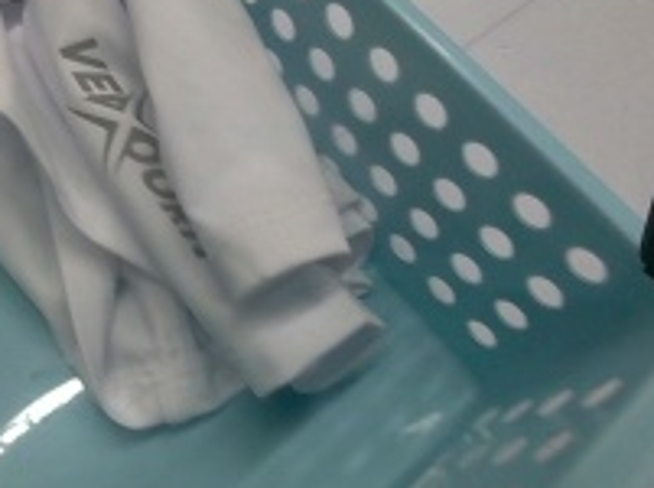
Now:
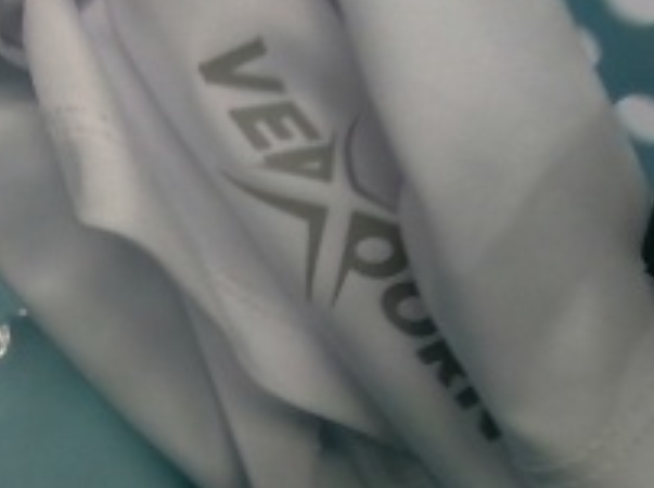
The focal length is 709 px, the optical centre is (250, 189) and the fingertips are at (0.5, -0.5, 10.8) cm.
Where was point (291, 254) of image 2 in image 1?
[96, 147]
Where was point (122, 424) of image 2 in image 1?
out of view
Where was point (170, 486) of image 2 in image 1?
[25, 313]
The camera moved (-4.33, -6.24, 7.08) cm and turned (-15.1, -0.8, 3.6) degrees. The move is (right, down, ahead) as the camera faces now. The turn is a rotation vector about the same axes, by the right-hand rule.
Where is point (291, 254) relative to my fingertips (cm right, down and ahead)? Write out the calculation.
Same point in image 1: (96, 147)
Lens distortion: small
With the camera's turn undone = (96, 147) rotated by (15.1, 0.8, -3.6) degrees = (90, -37)
Shift in y = -37 - 254 = -291 px
Pixels from centre = -37 - 189 = -226 px
Depth = (focal length * move down - pixels from centre * move ahead) / shift = (709 * (-6.24) - (-226) * 7.08) / (-291) = (-4424.16 - (-1600.08)) / (-291) = -2824.08 / (-291) = 9.7 cm
Right of the camera = (x - centre x) * depth / focal length = (291 - 250) * 9.7 / 709 = 0.6 cm
Down from the camera = (y - centre y) * depth / focal length = (254 - 189) * 9.7 / 709 = 0.9 cm
Offset = (right, down, depth) - fingertips = (0.6, 0.9, 9.7) - (0.5, -0.5, 10.8) = (0.1, 1.4, -1.1) cm
Would closing now pinch that exact spot? yes
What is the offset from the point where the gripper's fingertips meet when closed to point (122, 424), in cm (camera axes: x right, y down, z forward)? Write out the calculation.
Same point in image 1: out of view, so can't triangulate
Depth by eye ~ 12.4 cm
Right of the camera = (x - centre x) * depth / focal length = (122 - 250) * 12.4 / 709 = -2.2 cm
Down from the camera = (y - centre y) * depth / focal length = (424 - 189) * 12.4 / 709 = 4.1 cm
Offset = (right, down, depth) - fingertips = (-2.2, 4.1, 12.4) - (0.5, -0.5, 10.8) = (-2.7, 4.6, 1.6) cm
Would closing now pinch that exact spot? no
